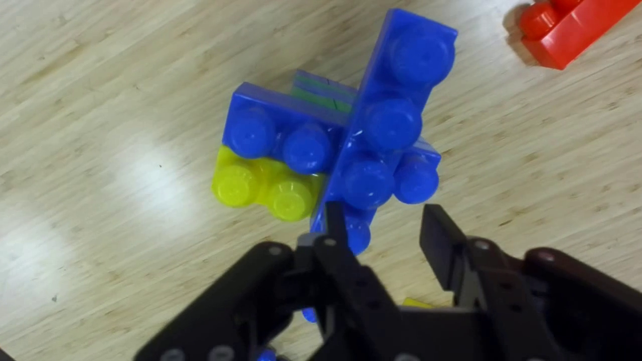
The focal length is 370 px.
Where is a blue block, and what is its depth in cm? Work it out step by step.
Pixel: (384, 167)
Endpoints: (358, 244), (439, 24)
Apparent span = √((439 − 358)² + (244 − 24)²) = 234 px
Real span ≈ 11.3 cm
Depth = focal length × real span ÷ apparent span = 370 × 11.3 ÷ 234 = 17.9 cm
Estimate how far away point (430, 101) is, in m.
0.37
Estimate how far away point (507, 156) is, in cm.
40.1
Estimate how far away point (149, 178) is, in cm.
39.9
